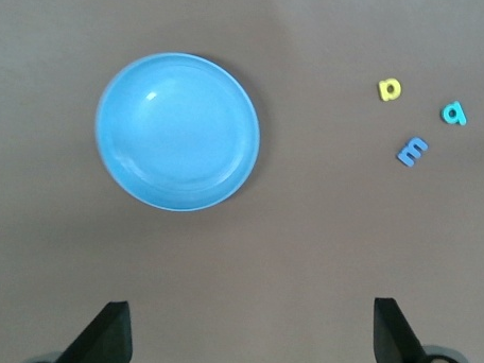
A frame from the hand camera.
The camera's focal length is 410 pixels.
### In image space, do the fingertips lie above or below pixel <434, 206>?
Below.

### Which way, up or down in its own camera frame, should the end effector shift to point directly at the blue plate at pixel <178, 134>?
Up.

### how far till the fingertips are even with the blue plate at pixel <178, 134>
Roughly 364 millimeters.

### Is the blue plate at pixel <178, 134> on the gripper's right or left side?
Left.

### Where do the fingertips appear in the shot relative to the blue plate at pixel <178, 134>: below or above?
Below.

